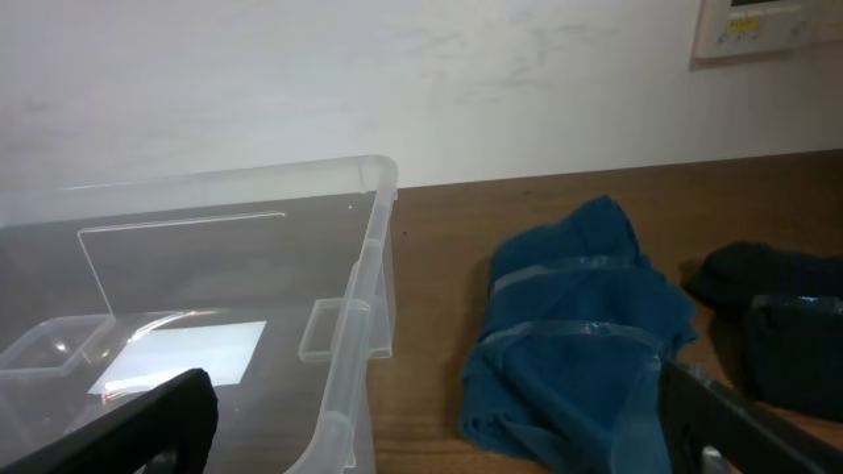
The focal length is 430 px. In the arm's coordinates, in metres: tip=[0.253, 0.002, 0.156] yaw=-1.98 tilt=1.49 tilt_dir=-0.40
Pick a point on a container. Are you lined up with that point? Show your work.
Container: at (215, 271)
Going straight down, the gripper lands: below the picture
Offset right in the picture ≈ -0.201 m
Offset up in the picture ≈ 0.256 m
Picture right, in the arm's axes = (cos(yaw), sin(yaw)) = (cos(-1.98), sin(-1.98)) = (-0.398, -0.917)
Picture up, in the arm's axes = (-sin(yaw), cos(yaw)) = (0.917, -0.398)
Move = offset right · picture right + offset up · picture up = -0.201 · (-0.398, -0.917) + 0.256 · (0.917, -0.398) = (0.315, 0.082) m
Goal = tip + move = (0.253, 0.002) + (0.315, 0.082) = (0.568, 0.084) m
Length of the move = √(0.315² + 0.082²) = 0.325 m
Lined up (within 0.02 m)? 0.325 ≥ 0.02, so no
